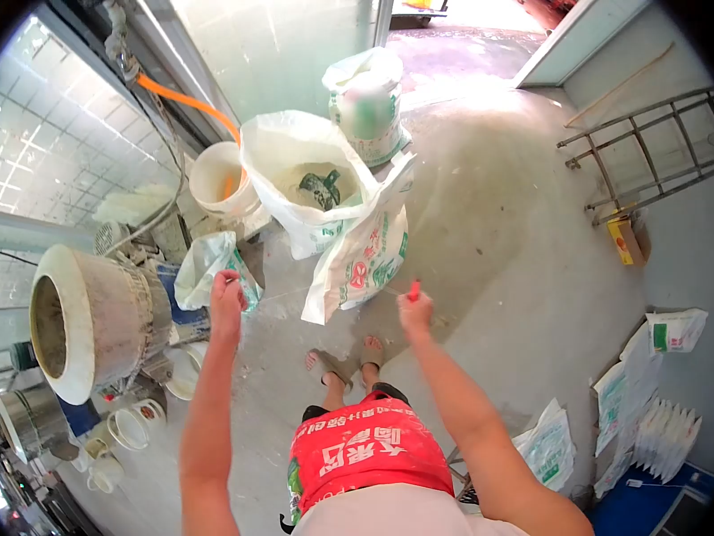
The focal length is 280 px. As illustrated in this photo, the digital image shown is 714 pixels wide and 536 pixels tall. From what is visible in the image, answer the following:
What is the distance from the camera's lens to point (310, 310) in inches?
22.95

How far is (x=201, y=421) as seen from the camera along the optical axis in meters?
0.295

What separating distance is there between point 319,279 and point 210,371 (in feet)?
1.019

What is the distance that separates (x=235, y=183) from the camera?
1109mm

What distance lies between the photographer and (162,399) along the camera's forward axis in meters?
1.250

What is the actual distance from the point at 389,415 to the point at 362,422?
71mm

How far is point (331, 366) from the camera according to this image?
131.8 centimetres

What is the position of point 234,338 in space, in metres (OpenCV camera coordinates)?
(-0.194, 0.110, 0.393)

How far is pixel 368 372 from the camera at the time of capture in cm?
119.4

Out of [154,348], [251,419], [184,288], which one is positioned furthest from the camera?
[251,419]

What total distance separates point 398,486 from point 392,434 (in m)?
0.239

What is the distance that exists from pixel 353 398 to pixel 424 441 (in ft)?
2.832

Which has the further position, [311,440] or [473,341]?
[473,341]

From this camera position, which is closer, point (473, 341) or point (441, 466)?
point (441, 466)

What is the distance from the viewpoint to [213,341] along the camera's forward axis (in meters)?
0.368

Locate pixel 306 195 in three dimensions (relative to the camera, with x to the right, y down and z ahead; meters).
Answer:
(-0.193, -0.284, 1.029)

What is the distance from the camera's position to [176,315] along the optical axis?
0.972m

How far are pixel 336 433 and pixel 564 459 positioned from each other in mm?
2256

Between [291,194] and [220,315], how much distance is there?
0.708 m

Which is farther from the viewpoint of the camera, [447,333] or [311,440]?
[447,333]

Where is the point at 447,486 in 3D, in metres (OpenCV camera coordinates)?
(0.175, 0.405, 0.373)

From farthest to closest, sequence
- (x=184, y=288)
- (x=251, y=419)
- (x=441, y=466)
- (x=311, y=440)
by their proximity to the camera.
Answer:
(x=251, y=419) → (x=184, y=288) → (x=311, y=440) → (x=441, y=466)

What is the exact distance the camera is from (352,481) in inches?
14.31
